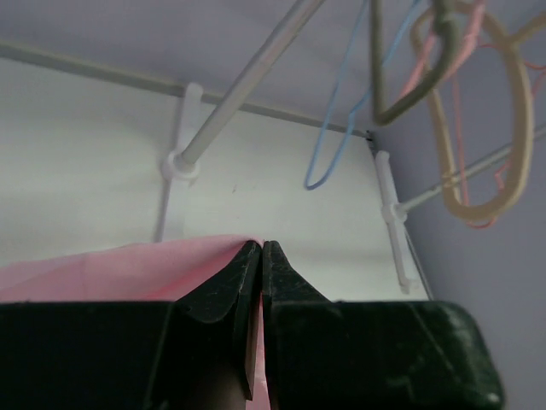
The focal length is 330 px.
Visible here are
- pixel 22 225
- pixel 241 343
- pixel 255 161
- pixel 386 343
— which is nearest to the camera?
pixel 386 343

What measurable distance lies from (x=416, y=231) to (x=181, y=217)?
0.625m

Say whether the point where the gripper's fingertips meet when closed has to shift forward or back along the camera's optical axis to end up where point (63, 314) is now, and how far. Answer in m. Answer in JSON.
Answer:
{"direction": "back", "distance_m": 0.116}

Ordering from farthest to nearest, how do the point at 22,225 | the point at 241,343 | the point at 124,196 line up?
the point at 124,196 → the point at 22,225 → the point at 241,343

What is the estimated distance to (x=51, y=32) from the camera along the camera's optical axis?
0.494m

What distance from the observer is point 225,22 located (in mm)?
546

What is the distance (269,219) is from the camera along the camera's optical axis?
1.988ft

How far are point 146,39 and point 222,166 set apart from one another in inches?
9.42

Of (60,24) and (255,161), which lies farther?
(255,161)

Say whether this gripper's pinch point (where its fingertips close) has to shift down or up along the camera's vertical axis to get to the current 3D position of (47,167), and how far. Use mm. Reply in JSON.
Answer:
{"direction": "up", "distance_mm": 71}

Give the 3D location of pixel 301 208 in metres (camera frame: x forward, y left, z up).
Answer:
(0.665, -0.052, 0.002)

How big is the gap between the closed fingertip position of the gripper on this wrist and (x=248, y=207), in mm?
444

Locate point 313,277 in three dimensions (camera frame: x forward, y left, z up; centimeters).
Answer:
(60.4, -6.9, -12.2)

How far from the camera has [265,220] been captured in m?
0.601

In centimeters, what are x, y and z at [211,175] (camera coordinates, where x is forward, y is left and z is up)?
(57.7, 11.1, 5.9)

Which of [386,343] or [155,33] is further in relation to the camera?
[155,33]

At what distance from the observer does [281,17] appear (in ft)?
1.839

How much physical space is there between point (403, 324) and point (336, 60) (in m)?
0.731

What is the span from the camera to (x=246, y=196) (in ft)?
1.968

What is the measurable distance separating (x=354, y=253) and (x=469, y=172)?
27.3 cm

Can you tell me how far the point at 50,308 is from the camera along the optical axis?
0.034 metres

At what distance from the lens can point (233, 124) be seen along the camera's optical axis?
66.3cm

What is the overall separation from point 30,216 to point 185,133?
255 millimetres

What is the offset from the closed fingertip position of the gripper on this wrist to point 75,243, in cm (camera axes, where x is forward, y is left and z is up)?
(26.3, 24.4, -2.6)

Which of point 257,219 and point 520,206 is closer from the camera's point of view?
point 257,219

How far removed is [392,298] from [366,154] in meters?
0.387

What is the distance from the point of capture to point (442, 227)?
0.805 meters
